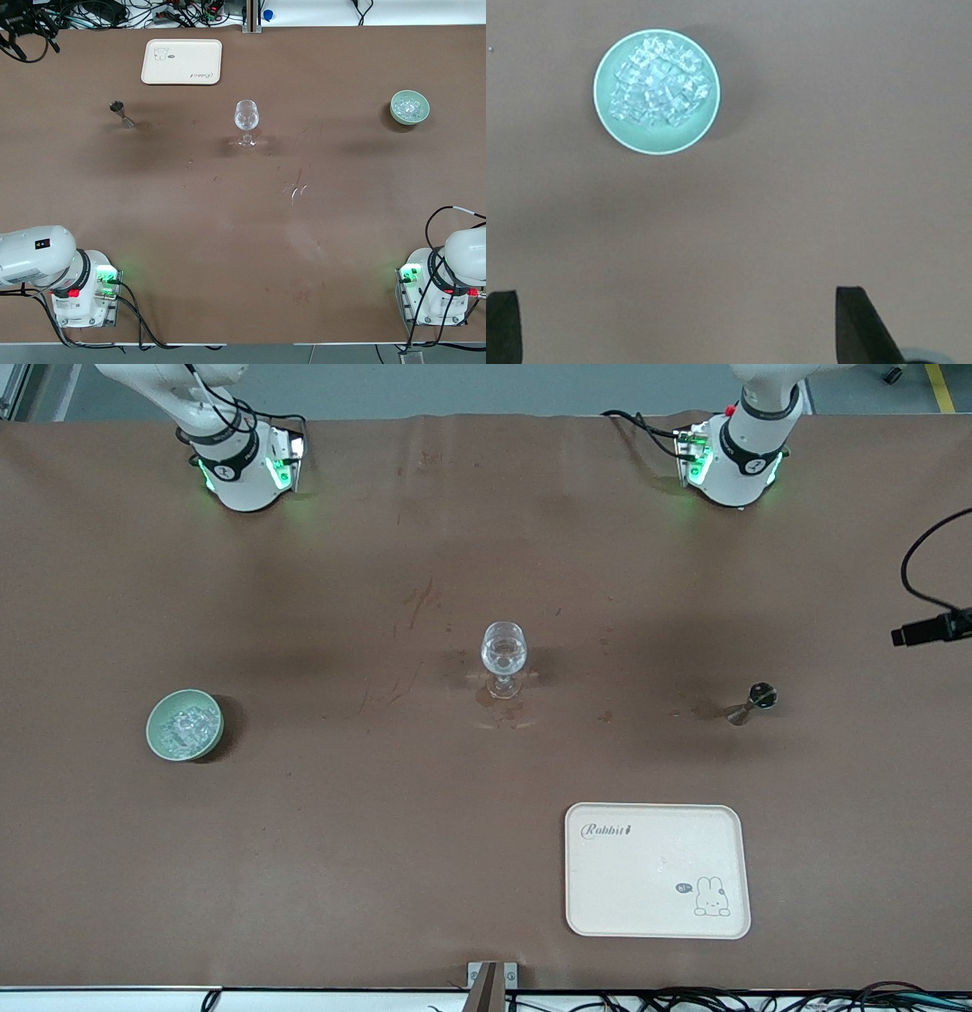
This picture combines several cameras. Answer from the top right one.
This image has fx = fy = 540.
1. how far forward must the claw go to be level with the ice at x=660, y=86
43.5 centimeters
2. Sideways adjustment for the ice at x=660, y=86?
Left 4.4 centimeters
